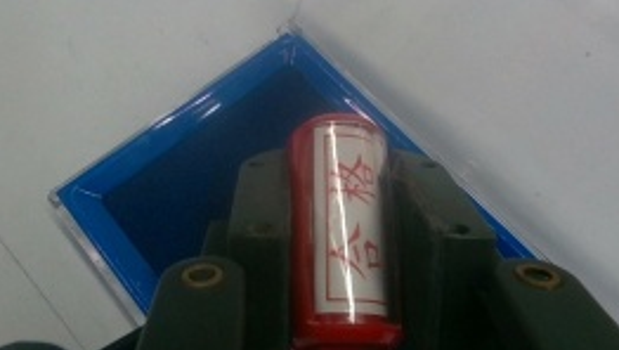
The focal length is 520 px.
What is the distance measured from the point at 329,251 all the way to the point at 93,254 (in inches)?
2.83

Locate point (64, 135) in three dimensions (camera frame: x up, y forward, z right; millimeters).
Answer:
(12, 156, -76)

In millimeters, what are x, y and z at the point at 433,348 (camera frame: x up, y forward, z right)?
(-26, 76, 18)

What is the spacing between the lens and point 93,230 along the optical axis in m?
0.13

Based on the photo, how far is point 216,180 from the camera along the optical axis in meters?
0.14

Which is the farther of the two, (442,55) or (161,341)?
(442,55)

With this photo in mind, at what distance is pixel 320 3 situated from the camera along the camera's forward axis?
18.2 centimetres

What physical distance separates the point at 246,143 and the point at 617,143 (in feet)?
0.38

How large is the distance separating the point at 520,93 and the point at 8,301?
166 millimetres

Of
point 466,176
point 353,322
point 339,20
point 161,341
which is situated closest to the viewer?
point 161,341

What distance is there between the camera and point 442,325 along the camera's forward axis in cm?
7.5

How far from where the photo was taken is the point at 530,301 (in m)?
0.07

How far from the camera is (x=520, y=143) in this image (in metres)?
0.16

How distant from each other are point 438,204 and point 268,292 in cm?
3.0

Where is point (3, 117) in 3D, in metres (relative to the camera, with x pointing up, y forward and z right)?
(0.018, 0.157, -0.096)

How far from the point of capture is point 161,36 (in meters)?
0.17

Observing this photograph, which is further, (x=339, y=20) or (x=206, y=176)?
(x=339, y=20)

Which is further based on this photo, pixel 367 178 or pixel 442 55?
pixel 442 55

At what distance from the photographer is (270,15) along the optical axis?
17.9 cm

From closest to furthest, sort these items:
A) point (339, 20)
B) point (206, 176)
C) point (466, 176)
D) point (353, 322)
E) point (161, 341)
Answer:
point (161, 341) < point (353, 322) < point (206, 176) < point (466, 176) < point (339, 20)

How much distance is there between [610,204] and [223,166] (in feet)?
0.38

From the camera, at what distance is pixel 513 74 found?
0.17 meters

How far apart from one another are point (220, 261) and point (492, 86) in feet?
0.43
